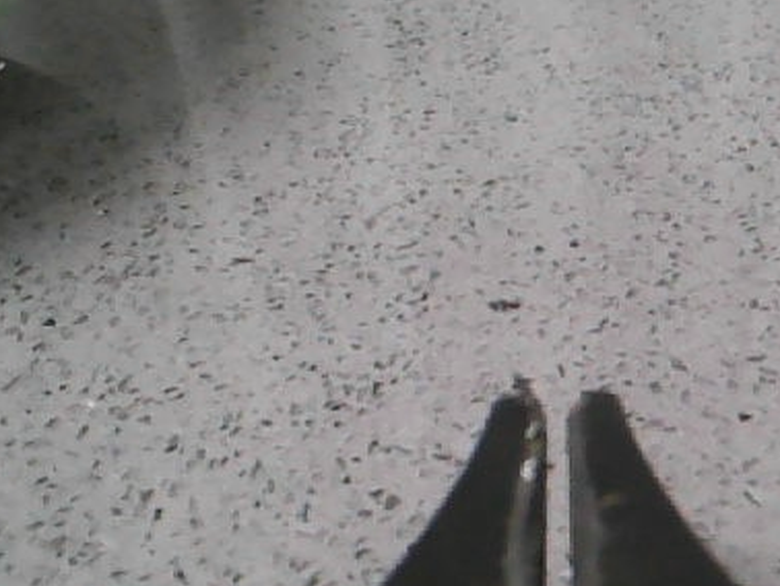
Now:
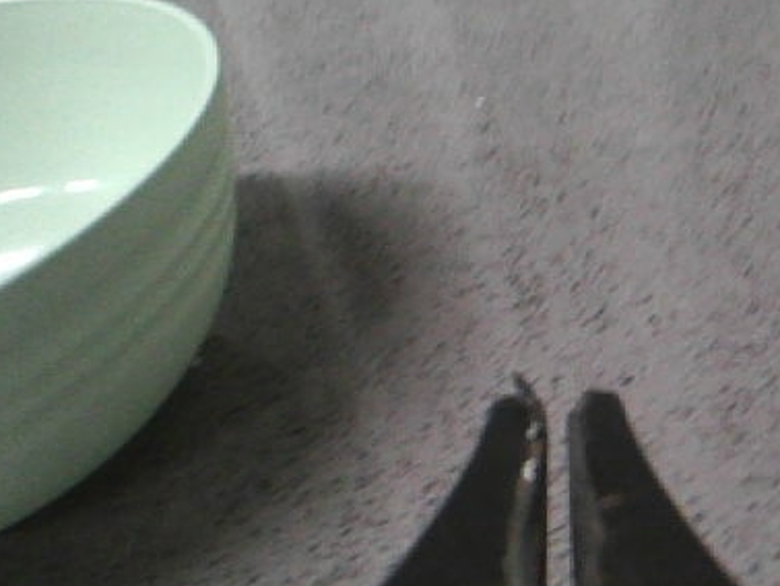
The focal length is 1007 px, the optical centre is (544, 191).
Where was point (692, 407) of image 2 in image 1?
[581, 145]
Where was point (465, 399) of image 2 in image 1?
[319, 122]
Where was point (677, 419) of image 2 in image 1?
[563, 155]
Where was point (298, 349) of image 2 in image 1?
[126, 64]
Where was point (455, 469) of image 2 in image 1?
[294, 184]
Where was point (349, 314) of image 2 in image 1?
[194, 37]
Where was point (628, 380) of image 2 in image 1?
[511, 117]
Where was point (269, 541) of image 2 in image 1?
[53, 236]
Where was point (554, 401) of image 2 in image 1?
[422, 130]
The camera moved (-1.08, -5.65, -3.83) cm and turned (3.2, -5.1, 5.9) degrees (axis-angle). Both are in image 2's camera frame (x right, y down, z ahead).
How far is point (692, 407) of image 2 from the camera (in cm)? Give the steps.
Same point in image 1: (581, 145)
Lens distortion: small
With the camera's turn undone = (581, 145) rotated by (-3.2, 5.1, -5.9) degrees = (669, 193)
Shift in y = 193 − 407 = -214 px
Pixels from centre = 193 − 191 = 2 px
Depth = (focal length × move down − pixels from centre × move ahead) / shift = (1007 × (-5.65) − 2 × (-3.83)) / (-214) = (-5689.55 − (-7.66)) / (-214) = -5681.89 / (-214) = 26.6 cm
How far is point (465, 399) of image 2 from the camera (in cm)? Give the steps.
Same point in image 1: (319, 122)
Lens distortion: small
With the camera's turn undone = (319, 122) rotated by (-3.2, 5.1, -5.9) degrees = (409, 197)
Shift in y = 197 − 399 = -202 px
Pixels from centre = 197 − 191 = 6 px
Depth = (focal length × move down − pixels from centre × move ahead) / shift = (1007 × (-5.65) − 6 × (-3.83)) / (-202) = (-5689.55 − (-22.98)) / (-202) = -5666.57 / (-202) = 28.1 cm
